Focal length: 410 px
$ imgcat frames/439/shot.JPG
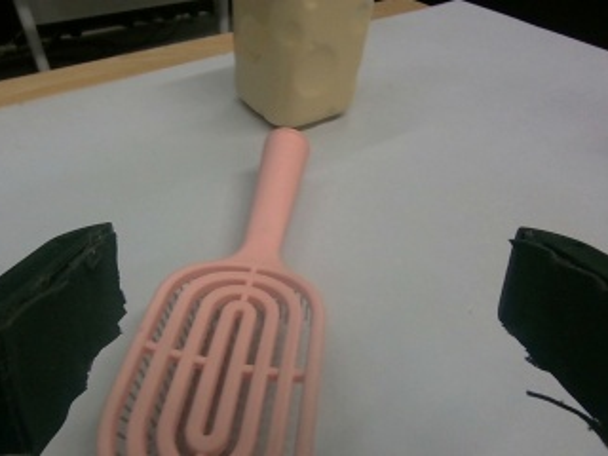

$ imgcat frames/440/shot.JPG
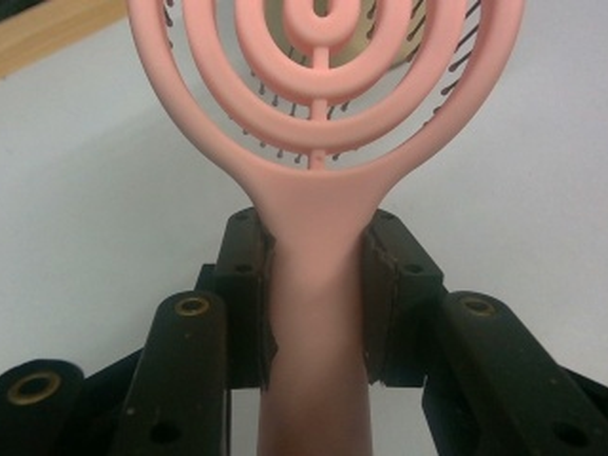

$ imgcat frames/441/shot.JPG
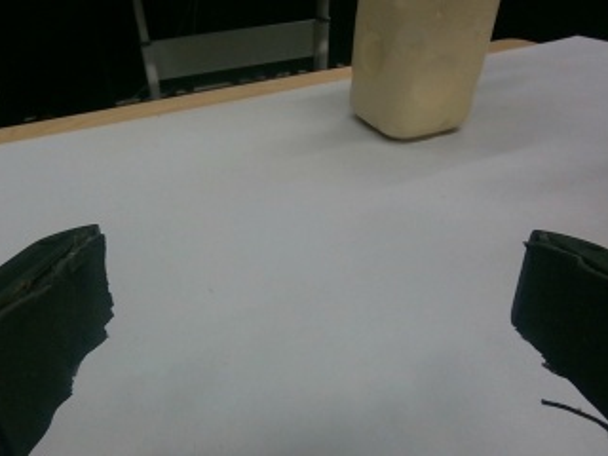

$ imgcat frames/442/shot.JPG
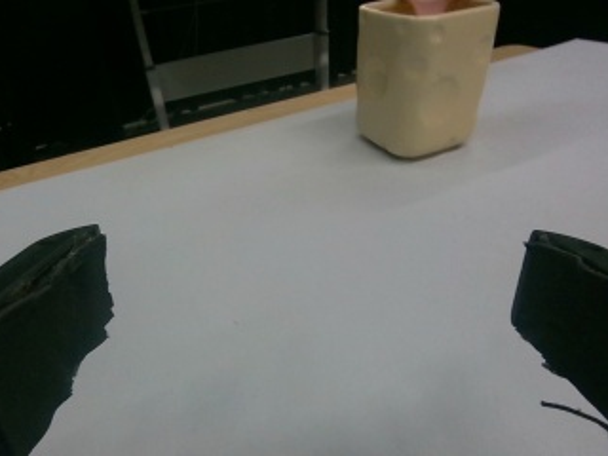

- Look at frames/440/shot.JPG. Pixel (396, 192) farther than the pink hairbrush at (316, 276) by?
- Pixel (396, 192) sits 13.1 centimetres further back.
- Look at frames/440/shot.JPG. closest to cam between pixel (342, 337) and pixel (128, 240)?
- Should be pixel (342, 337).
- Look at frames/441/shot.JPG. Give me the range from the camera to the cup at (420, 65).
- About 30.2 centimetres from the camera.
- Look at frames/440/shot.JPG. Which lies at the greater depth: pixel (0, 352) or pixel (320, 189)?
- Pixel (0, 352).
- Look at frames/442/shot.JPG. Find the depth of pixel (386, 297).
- Approximately 23.1 centimetres.
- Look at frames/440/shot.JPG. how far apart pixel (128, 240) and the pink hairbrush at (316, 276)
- Somewhere around 15.3 centimetres.
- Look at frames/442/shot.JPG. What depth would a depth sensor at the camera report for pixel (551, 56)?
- 56.5 centimetres from the camera.
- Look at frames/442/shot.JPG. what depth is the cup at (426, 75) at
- About 30.6 centimetres.
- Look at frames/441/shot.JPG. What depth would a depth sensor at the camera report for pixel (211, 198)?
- 27.7 centimetres, roughly.
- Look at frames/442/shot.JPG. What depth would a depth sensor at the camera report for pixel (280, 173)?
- Estimated at 34.8 centimetres.
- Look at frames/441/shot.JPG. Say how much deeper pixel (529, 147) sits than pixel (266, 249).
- 10.5 centimetres.
